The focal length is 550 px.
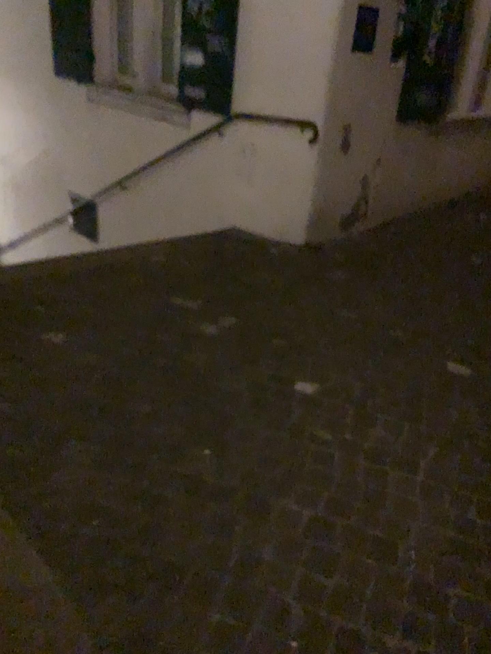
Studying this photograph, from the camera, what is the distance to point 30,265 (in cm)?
349

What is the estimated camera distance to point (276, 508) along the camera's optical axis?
1722 millimetres

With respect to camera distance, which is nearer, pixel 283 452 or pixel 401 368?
pixel 283 452

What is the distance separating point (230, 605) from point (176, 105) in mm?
4144

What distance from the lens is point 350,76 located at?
12.6 ft

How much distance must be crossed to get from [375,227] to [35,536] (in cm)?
387

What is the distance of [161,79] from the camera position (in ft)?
15.1

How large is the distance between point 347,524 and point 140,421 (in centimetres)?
84

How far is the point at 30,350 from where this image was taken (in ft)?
8.18

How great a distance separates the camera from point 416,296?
3.42 metres

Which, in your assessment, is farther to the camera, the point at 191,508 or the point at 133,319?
the point at 133,319

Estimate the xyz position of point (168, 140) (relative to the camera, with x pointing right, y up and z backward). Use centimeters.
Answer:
(-68, 161, -493)

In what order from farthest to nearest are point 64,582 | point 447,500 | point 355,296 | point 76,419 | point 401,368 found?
1. point 355,296
2. point 401,368
3. point 76,419
4. point 447,500
5. point 64,582

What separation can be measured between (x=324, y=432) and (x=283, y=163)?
8.14 ft

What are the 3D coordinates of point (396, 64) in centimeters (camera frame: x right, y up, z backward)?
(115, 194, -416)

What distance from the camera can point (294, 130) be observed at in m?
3.87

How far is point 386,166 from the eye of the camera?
4656 millimetres

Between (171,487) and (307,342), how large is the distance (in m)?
1.18

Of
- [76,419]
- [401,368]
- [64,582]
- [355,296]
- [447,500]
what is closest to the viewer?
[64,582]

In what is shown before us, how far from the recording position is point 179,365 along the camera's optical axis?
2.44m

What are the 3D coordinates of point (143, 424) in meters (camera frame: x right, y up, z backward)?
(-0.38, -0.39, -2.06)

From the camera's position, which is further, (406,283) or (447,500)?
(406,283)

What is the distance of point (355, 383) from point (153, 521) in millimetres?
1141
